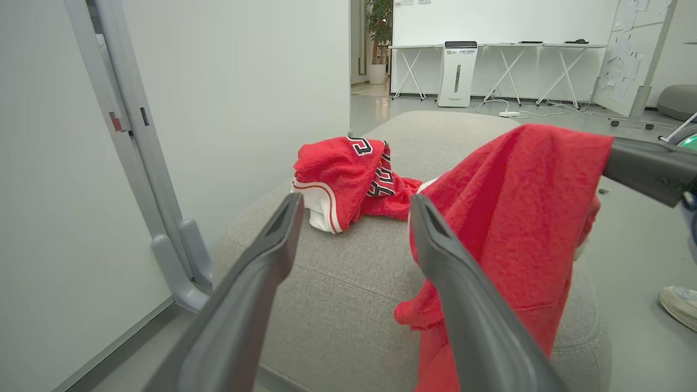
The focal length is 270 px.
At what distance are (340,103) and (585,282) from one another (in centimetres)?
111.7

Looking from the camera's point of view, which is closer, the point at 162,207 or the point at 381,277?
the point at 381,277

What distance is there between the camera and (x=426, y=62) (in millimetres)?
3655

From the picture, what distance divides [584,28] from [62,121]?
12.644 ft

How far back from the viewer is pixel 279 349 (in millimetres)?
381

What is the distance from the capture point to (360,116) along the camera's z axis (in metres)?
3.06

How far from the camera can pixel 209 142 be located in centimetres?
65.0

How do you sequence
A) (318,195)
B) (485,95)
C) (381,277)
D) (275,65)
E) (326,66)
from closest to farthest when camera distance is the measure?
(381,277) → (318,195) → (275,65) → (326,66) → (485,95)

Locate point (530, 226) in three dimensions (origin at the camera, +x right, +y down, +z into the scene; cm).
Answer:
(10.9, 2.3, 15.7)

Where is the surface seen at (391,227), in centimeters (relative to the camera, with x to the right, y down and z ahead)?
(6.0, 5.6, 37.2)

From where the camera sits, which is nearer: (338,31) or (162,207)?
(162,207)

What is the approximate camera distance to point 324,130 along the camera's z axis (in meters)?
1.16

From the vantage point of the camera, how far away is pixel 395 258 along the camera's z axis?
331 millimetres

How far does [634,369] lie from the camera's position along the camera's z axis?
504 mm

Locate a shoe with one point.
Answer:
(681, 305)

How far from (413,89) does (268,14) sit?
3.54 m

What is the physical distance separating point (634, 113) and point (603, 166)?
2.92m

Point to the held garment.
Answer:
(518, 217)

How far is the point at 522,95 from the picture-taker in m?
3.12
